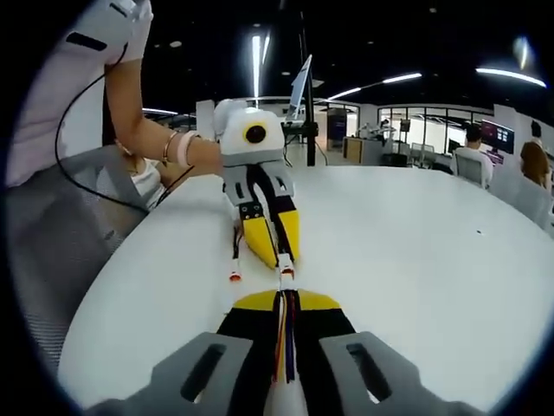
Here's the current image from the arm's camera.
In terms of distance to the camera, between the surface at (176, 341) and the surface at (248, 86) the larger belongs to the surface at (248, 86).
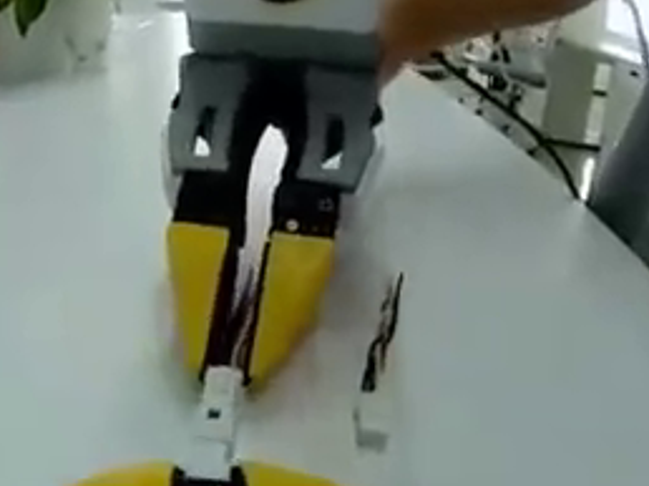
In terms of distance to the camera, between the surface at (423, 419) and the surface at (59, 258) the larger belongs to the surface at (59, 258).
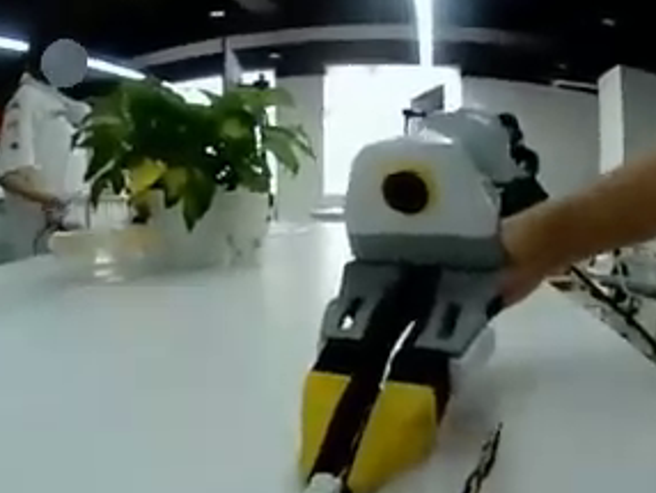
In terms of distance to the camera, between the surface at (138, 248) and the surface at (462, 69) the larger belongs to the surface at (462, 69).
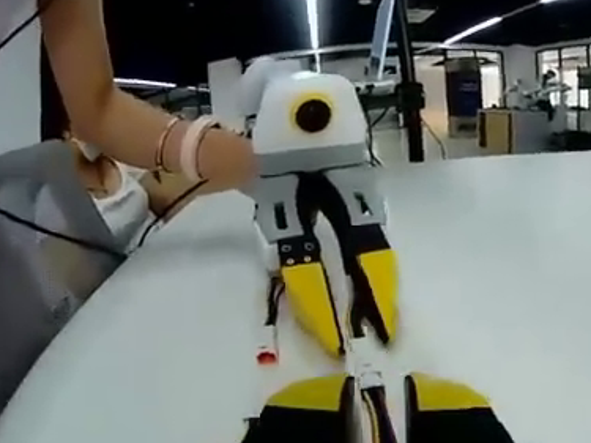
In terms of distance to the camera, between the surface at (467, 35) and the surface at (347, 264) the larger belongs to the surface at (467, 35).
